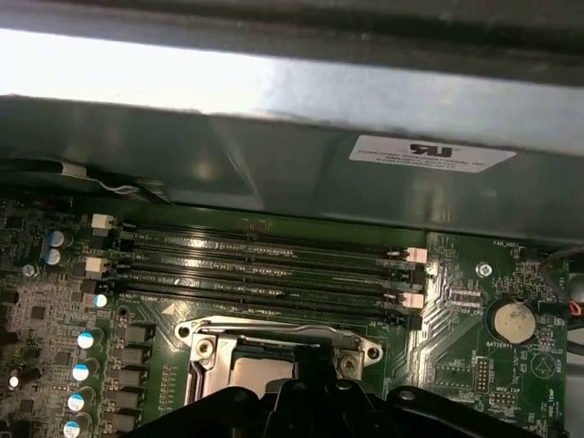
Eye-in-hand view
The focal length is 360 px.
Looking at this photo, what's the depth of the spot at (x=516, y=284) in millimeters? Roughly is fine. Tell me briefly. Depth: 181mm.
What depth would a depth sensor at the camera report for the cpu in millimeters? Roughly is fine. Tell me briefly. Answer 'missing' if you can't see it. Estimated at 170mm.
